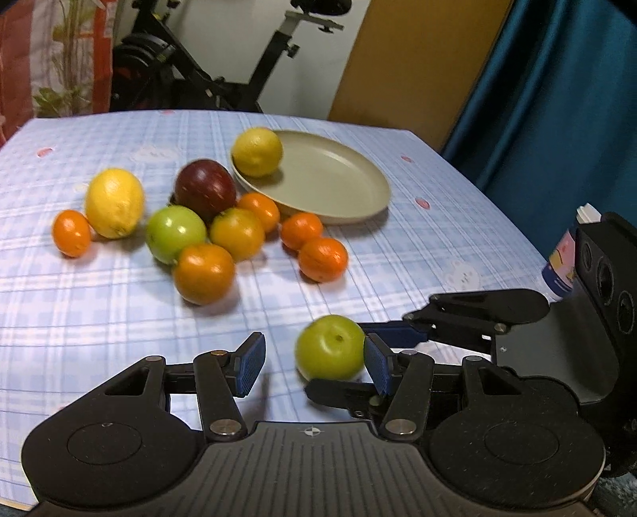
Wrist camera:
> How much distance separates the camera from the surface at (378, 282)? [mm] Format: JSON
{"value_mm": 239}
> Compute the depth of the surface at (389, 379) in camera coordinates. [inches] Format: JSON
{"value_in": 3.6}
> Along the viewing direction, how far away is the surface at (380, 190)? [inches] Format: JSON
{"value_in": 12.5}
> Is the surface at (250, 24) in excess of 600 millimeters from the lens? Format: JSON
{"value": true}
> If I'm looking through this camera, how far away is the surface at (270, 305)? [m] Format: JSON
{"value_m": 0.195}
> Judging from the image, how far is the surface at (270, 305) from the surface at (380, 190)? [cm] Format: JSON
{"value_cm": 19.5}
